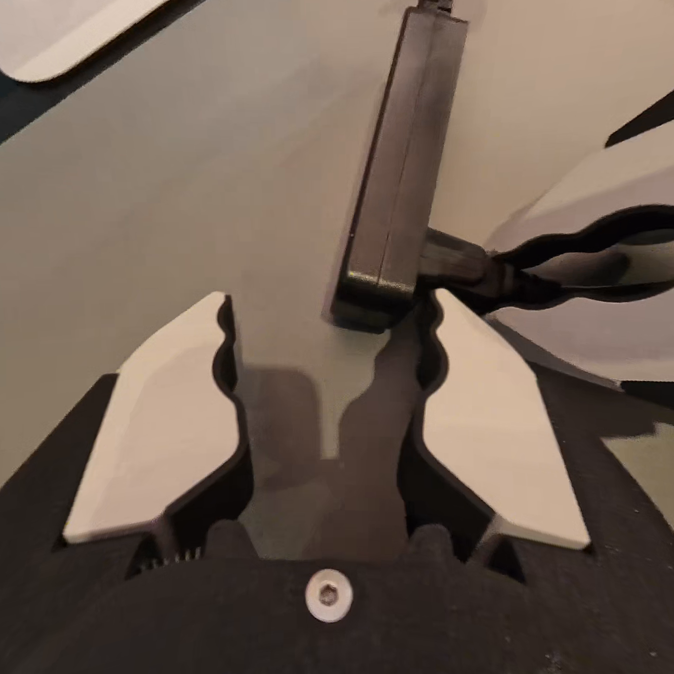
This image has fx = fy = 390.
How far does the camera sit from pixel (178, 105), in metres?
0.191 metres
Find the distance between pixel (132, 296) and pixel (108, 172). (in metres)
0.067 metres
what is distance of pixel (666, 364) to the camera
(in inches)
3.9 inches
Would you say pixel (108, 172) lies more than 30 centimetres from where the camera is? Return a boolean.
false
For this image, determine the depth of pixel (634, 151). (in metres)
0.106 metres
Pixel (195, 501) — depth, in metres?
0.065 metres
